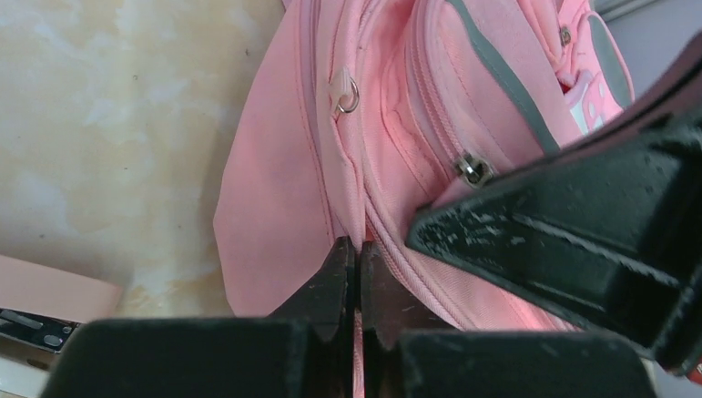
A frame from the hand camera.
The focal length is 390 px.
What's the as-the-crow-flies distance from pixel [502, 258] to pixel [332, 79]?
A. 3 inches
B. 2 inches
A
Check: pixel [416, 165] nearer than 2.9 inches to camera?
A. No
B. Yes
A
how far away is pixel [180, 40] from the camera in this shot
A. 17 inches
B. 37 inches
C. 8 inches
C
How far is pixel [653, 21] from me, looking through this camera?
A. 73 inches
B. 26 inches
C. 43 inches
B
Give me the depth of pixel [332, 79].
A. 3 inches
B. 5 inches
B
In this picture, how far from the camera is pixel [92, 240]?
A. 6 inches
B. 3 inches
A
